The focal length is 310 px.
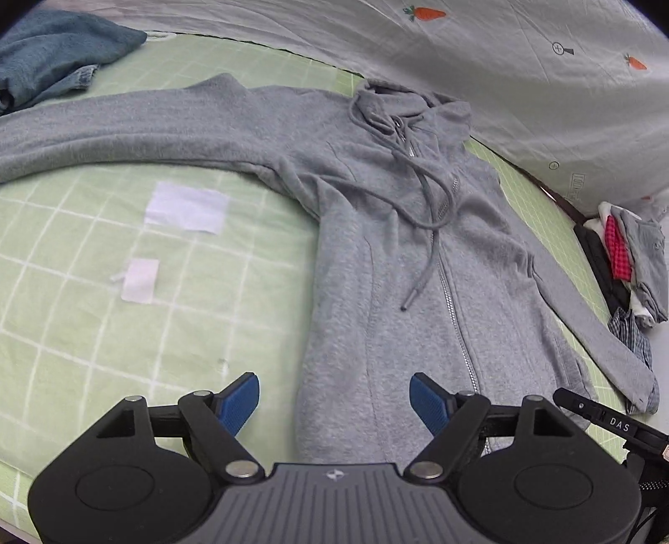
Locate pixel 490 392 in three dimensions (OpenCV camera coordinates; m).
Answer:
(0.129, 0.071, 0.228)

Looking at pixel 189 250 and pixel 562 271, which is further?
pixel 562 271

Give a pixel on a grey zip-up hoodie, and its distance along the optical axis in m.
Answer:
[402,260], 0.245 m

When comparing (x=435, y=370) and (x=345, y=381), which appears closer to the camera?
(x=345, y=381)

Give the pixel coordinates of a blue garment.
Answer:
(54, 50)

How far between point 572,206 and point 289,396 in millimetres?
917

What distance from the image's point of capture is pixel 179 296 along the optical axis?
167mm

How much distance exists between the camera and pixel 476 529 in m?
0.04

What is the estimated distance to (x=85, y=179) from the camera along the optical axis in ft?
0.54

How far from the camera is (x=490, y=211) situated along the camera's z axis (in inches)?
12.34

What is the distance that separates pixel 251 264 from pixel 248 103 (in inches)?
7.97

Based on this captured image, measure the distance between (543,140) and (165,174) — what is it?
73.2 centimetres

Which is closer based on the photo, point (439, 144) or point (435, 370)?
point (435, 370)

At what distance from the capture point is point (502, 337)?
0.879ft

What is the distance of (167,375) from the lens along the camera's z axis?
5.78 inches

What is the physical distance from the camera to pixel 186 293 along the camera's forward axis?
170 mm

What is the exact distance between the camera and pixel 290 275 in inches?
8.10

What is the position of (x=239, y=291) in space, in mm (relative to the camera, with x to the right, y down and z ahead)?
(-58, -9, 186)

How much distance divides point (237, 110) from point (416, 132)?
0.802ft

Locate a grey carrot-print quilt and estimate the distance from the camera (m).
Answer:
(523, 75), 0.401 m
